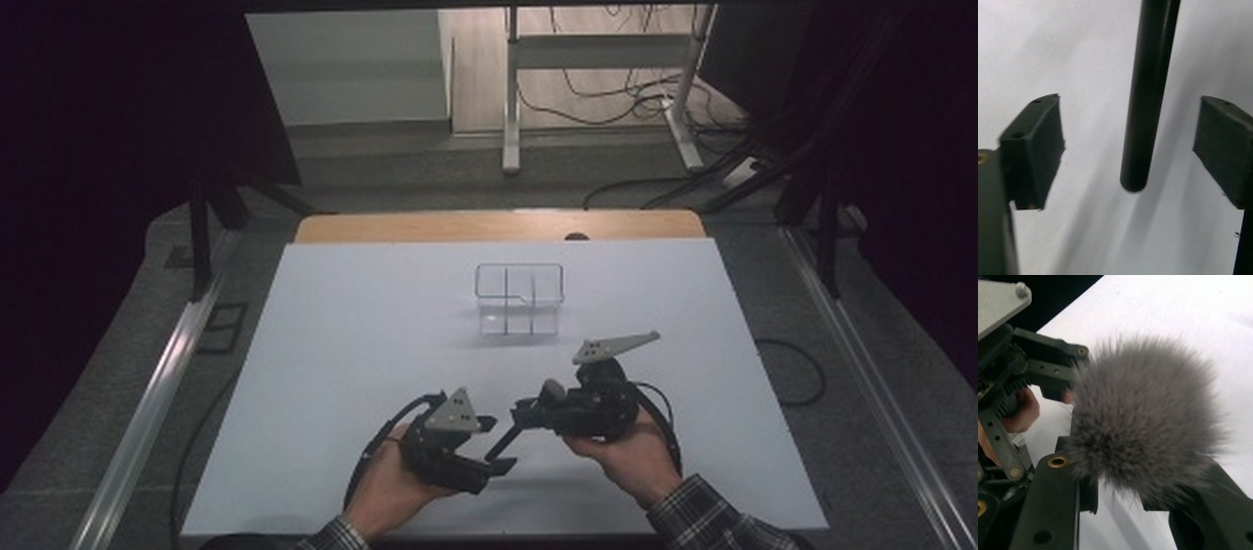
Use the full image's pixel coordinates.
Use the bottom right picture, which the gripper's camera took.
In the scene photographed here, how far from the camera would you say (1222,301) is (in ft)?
0.974

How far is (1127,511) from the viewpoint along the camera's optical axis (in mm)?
210

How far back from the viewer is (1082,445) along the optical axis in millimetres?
68

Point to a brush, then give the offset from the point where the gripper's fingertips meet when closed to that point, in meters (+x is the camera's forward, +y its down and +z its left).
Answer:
[1144,415], offset (-0.048, -0.006, -0.011)

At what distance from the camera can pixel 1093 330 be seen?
0.388 metres

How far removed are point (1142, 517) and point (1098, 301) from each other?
362mm

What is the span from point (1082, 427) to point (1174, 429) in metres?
0.024

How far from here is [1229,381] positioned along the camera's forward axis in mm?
237

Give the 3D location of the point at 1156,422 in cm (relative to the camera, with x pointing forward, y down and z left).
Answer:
(6.4, 0.2, -1.0)

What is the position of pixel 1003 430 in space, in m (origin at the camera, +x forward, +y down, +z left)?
(0.146, 0.011, 0.068)

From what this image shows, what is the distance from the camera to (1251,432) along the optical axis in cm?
20.4

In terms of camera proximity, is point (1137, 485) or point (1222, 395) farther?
point (1222, 395)

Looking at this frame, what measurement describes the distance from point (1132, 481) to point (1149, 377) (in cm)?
2.8

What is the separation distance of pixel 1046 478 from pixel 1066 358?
0.123 m

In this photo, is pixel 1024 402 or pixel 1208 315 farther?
pixel 1208 315

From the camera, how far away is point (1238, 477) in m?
0.190

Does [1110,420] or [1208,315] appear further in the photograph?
[1208,315]

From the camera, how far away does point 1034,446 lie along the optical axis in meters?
0.303
